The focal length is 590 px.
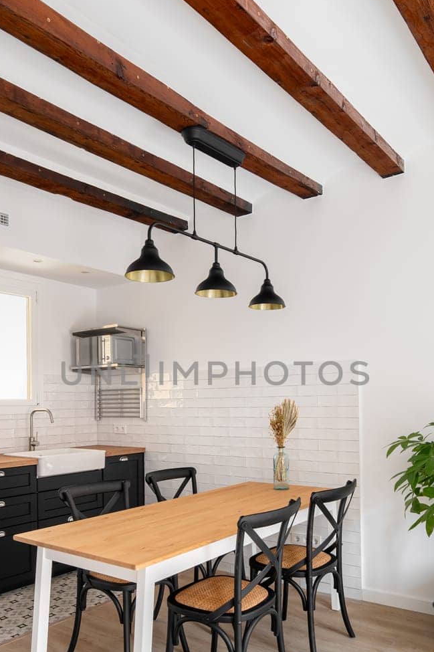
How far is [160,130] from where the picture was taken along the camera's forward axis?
360 cm

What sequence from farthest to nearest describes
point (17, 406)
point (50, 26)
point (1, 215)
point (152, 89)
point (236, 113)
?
1. point (17, 406)
2. point (1, 215)
3. point (236, 113)
4. point (152, 89)
5. point (50, 26)

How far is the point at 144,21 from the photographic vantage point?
2628 millimetres

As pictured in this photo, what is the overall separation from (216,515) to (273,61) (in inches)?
84.5

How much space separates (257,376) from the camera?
14.7 ft

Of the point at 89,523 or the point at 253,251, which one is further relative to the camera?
the point at 253,251

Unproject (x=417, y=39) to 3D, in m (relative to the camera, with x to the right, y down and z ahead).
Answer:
(0.82, -1.16, 2.49)

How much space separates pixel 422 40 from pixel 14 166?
2428mm

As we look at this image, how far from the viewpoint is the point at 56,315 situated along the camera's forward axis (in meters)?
5.33

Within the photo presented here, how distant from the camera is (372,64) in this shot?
2983 millimetres

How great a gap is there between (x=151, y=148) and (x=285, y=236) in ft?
3.99

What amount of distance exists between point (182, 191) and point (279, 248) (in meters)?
0.86

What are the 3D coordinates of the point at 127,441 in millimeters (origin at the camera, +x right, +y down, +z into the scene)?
(-817, 1053, 5269)

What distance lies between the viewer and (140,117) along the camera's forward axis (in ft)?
11.3

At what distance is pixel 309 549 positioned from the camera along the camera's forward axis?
3.00m

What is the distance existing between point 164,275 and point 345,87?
4.48 feet

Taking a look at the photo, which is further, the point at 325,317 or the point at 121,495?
the point at 325,317

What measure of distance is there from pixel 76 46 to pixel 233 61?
0.80 meters

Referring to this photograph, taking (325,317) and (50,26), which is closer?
(50,26)

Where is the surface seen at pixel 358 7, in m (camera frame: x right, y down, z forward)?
(0.59, -1.32, 2.55)

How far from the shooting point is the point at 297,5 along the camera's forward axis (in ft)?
8.30

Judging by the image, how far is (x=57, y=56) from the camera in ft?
8.32

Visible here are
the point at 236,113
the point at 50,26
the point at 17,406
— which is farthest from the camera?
the point at 17,406
